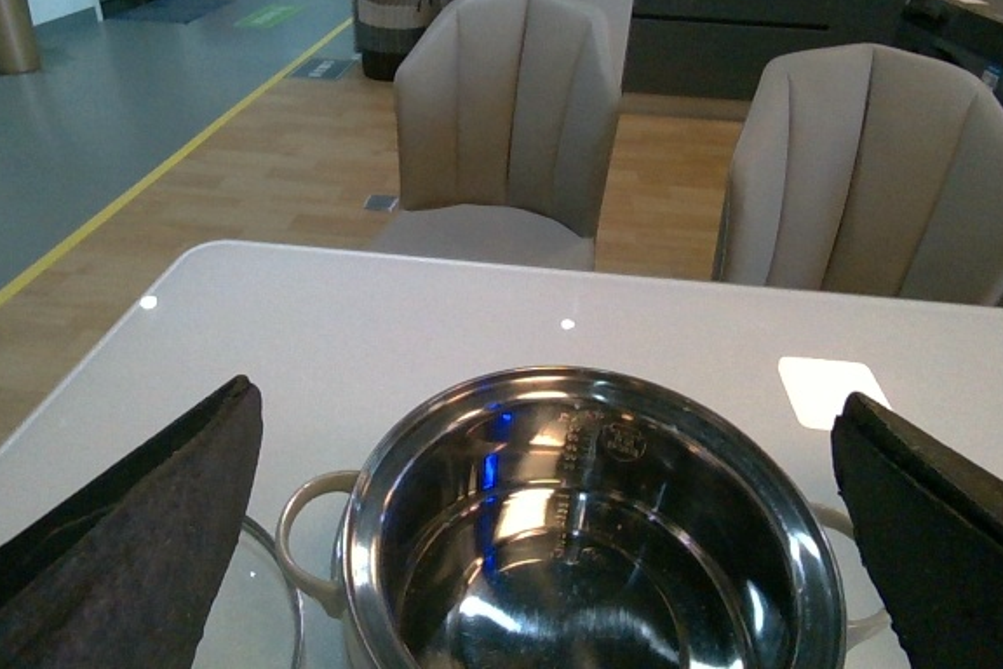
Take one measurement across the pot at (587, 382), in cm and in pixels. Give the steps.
Physical span ≈ 27.4 cm
Edges: (281, 518), (814, 518)
Span in pixels = 814 - 281 = 533 px
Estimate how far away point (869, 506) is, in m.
0.091
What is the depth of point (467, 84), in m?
1.489
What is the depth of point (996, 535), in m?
0.072
